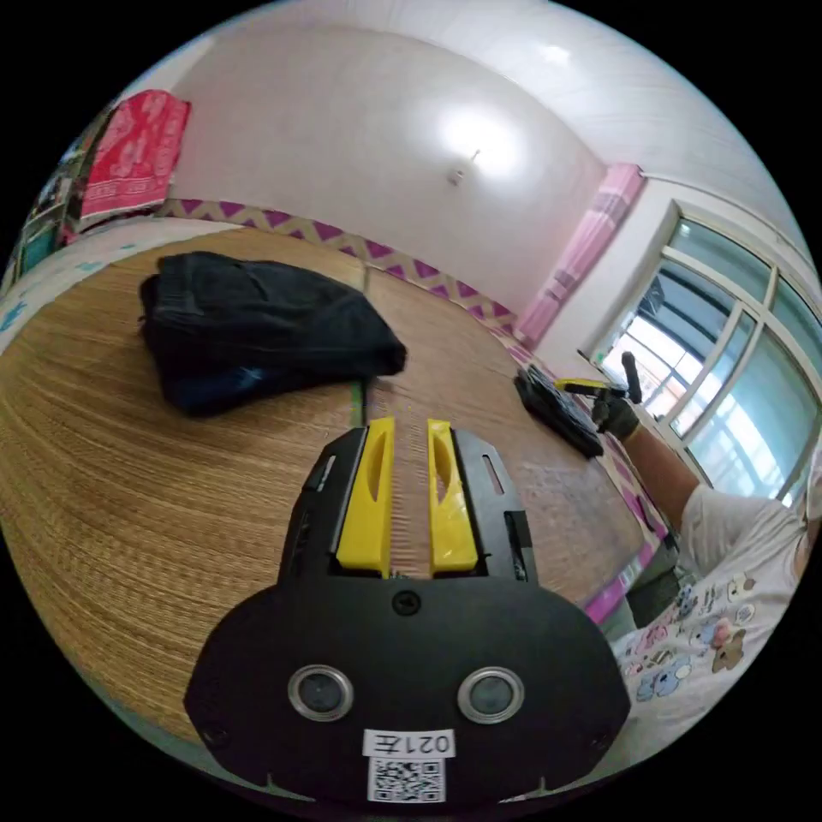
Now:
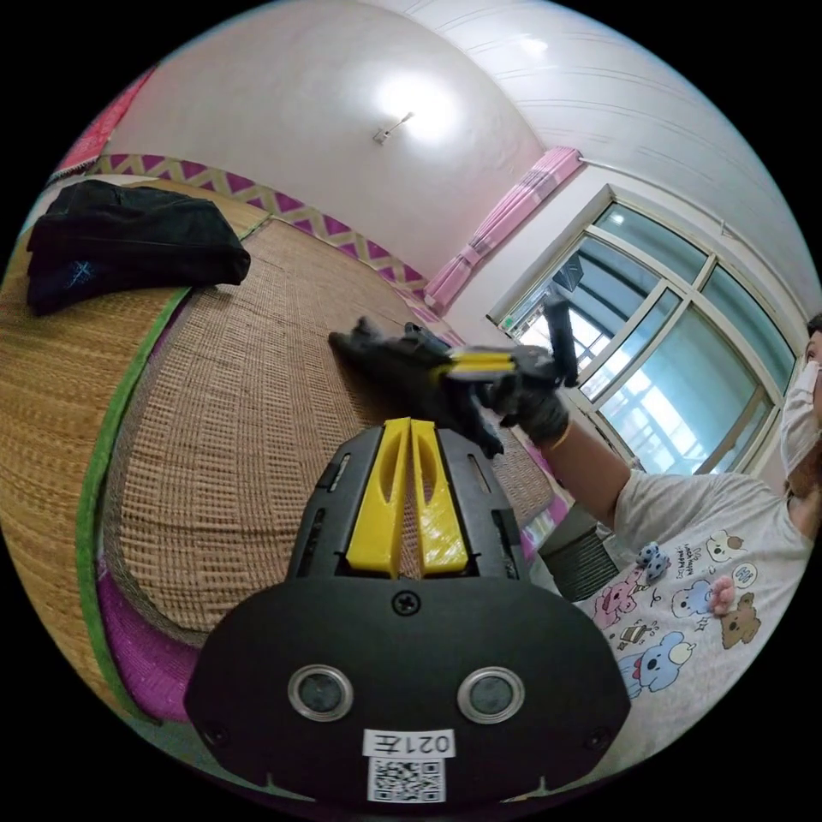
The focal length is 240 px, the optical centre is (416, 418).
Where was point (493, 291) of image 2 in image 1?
[582, 325]
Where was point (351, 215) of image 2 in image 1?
[439, 257]
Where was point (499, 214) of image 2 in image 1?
[578, 243]
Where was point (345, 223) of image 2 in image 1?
[434, 265]
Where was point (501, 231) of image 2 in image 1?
[583, 261]
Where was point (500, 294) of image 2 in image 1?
[589, 327]
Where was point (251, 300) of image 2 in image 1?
[410, 387]
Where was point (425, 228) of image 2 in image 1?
[510, 263]
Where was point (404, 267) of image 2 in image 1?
[492, 304]
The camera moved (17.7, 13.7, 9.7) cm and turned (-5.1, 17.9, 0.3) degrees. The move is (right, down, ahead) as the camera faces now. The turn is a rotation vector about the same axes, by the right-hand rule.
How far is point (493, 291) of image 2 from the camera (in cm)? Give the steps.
Same point in image 1: (582, 325)
Lens distortion: too large to triangulate
Depth by eye ≈ 184.1 cm
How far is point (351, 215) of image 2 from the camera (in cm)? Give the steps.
Same point in image 1: (439, 257)
Lens distortion: too large to triangulate
Depth by eye ≈ 145.8 cm
